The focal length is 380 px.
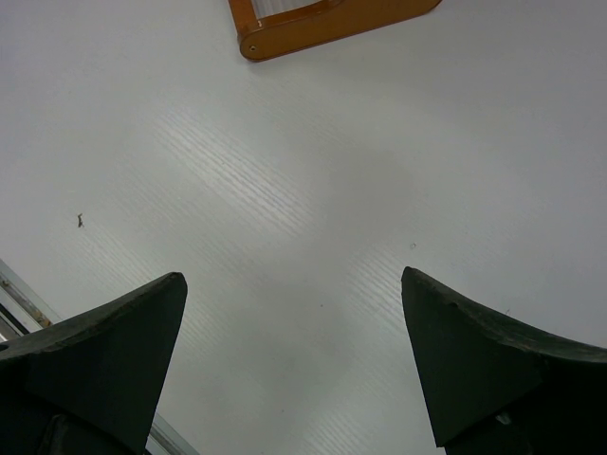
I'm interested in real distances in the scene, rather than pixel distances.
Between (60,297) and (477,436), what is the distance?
1.128 feet

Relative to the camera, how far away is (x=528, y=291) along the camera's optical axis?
0.985 ft

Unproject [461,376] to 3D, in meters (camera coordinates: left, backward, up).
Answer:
(-0.039, -0.092, -0.036)

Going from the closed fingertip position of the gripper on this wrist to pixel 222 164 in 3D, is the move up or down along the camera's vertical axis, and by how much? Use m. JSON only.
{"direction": "up", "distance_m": 0.078}

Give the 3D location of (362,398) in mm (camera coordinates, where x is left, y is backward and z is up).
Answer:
(-45, -293, -132)

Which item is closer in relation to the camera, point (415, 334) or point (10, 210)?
point (415, 334)

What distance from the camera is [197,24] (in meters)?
0.360

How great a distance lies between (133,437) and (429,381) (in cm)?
8.9

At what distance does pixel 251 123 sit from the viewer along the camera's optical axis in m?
0.338

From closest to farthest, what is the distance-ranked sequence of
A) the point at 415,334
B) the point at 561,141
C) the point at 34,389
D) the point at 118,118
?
1. the point at 34,389
2. the point at 415,334
3. the point at 561,141
4. the point at 118,118

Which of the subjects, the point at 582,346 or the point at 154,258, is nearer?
the point at 582,346

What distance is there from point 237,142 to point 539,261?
27.4 cm

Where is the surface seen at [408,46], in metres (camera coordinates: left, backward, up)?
(-0.095, -0.343, 0.169)

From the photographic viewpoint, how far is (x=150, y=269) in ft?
1.049

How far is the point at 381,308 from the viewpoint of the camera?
0.997 ft

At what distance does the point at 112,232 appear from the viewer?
0.327m

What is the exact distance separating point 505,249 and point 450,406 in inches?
9.63

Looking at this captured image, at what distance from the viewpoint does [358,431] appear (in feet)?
0.948

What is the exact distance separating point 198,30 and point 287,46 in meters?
0.093

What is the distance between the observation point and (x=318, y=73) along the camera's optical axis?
344mm

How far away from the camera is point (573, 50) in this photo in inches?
13.17

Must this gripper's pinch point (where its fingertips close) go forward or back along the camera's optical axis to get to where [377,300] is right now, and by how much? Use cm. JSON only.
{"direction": "forward", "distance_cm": 15.6}

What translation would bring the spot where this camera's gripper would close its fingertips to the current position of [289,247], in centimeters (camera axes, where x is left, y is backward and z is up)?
(0.8, -16.8, 0.4)

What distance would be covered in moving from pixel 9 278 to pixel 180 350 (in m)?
0.168

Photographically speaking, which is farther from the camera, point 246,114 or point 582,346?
point 246,114

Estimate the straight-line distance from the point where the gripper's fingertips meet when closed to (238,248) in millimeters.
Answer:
177

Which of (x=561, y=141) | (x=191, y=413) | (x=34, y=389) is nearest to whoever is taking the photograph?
(x=34, y=389)
